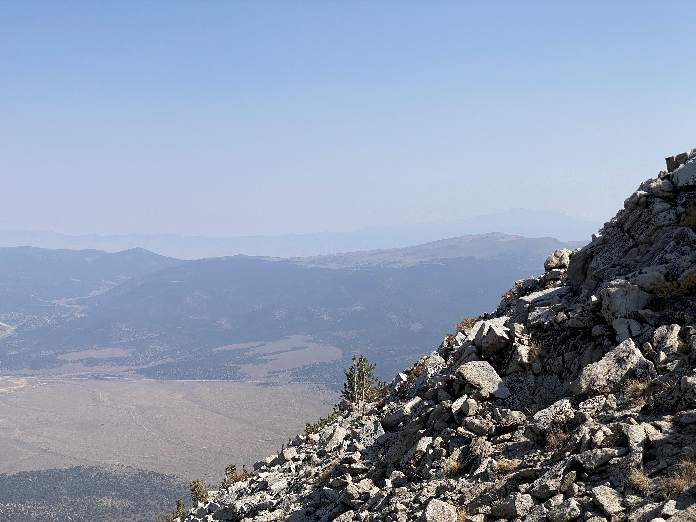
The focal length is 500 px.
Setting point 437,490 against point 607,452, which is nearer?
point 607,452

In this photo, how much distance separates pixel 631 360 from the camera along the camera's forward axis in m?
13.2

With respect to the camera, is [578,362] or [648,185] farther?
[648,185]

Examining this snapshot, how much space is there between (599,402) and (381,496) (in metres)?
6.54

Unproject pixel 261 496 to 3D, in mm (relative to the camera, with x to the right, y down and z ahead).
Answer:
(-3670, 10030, 21344)

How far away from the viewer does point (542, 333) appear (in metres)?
17.0

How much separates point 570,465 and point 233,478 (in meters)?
28.7

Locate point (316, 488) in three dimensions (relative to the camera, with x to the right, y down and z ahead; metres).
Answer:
(-1.17, 8.50, 18.72)

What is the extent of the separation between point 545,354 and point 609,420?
4634 millimetres

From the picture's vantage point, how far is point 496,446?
1362cm

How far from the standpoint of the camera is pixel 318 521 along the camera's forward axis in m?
16.1

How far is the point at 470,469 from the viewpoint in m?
13.5

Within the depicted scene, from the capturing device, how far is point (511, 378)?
53.5 ft

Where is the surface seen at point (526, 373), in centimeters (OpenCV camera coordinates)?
(577, 364, 1614)

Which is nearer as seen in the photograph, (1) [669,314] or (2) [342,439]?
(1) [669,314]

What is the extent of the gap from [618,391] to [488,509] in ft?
15.7

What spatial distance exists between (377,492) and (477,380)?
4786mm

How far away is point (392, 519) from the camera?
1280 cm

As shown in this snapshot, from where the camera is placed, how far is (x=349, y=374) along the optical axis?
4694 cm

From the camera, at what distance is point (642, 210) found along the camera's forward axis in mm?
19406

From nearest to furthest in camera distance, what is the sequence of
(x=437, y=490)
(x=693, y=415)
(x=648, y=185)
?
(x=693, y=415) → (x=437, y=490) → (x=648, y=185)

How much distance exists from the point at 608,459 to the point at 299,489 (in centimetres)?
1274

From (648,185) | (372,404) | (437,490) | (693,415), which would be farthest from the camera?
(372,404)
